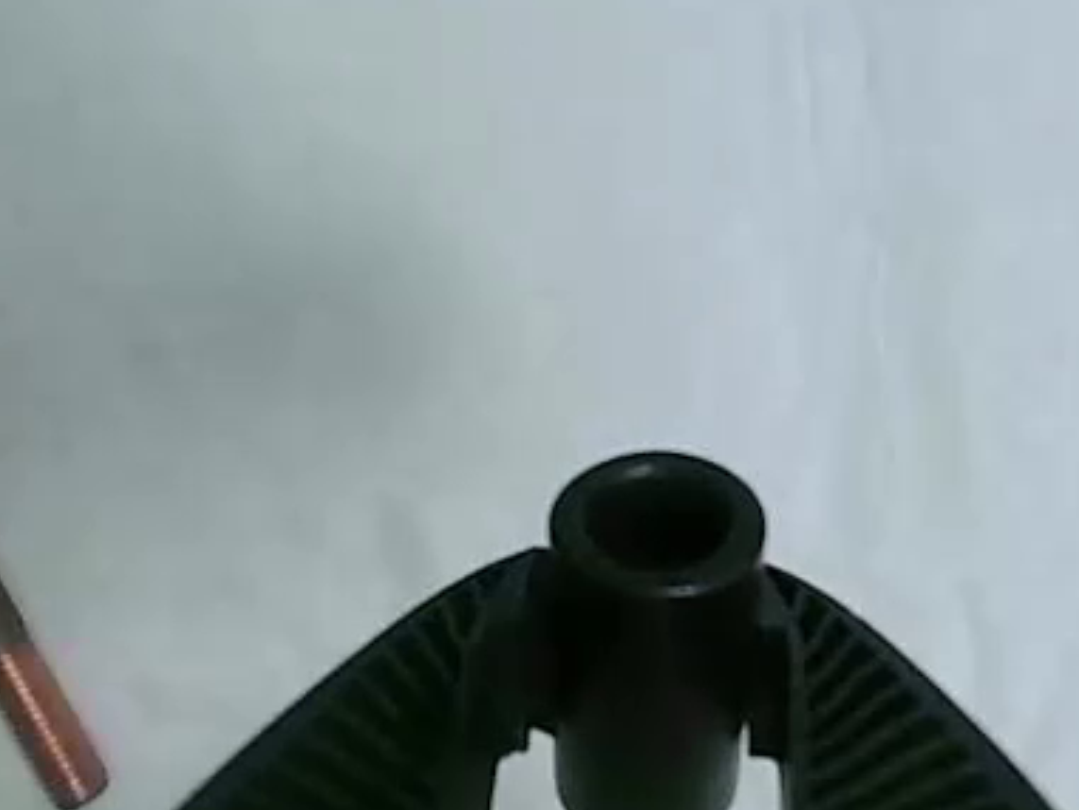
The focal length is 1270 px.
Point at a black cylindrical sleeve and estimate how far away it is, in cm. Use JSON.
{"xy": [655, 729], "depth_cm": 12.6}
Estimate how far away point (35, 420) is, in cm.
20.9
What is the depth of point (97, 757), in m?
0.213
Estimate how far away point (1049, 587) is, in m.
0.206
